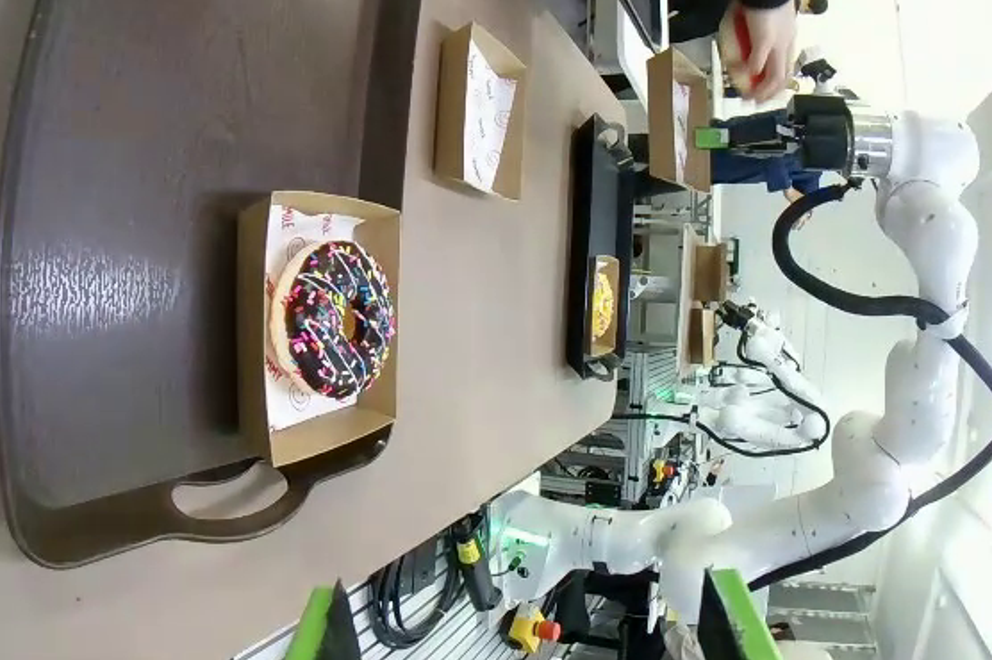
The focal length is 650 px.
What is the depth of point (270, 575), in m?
0.364
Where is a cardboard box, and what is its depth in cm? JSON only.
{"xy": [372, 412], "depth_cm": 42.1}
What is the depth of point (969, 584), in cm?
286.4
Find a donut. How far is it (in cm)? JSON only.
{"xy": [332, 309], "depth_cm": 34.3}
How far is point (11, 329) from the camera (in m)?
0.193
